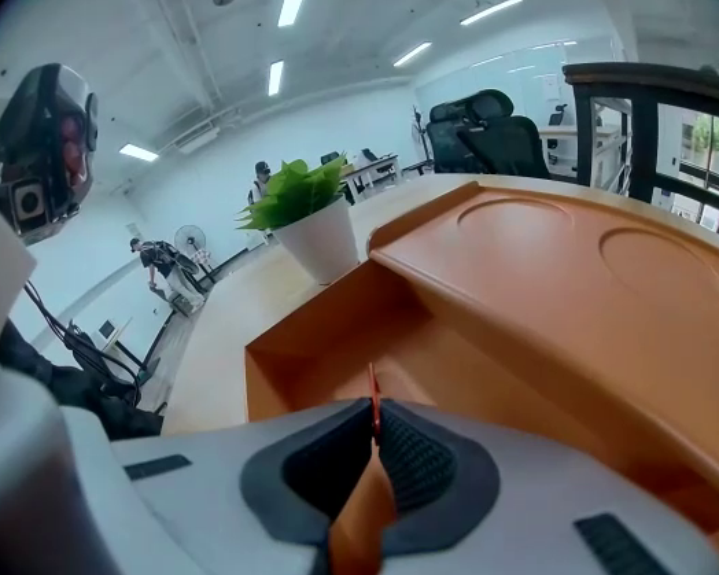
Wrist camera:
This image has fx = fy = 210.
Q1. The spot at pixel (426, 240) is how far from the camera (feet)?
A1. 0.5 feet

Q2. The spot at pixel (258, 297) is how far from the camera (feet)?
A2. 1.2 feet

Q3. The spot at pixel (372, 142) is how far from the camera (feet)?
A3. 15.1 feet

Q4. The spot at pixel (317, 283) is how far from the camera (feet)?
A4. 1.1 feet

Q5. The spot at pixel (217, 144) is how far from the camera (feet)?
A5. 11.7 feet

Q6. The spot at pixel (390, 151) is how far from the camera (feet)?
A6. 15.8 feet

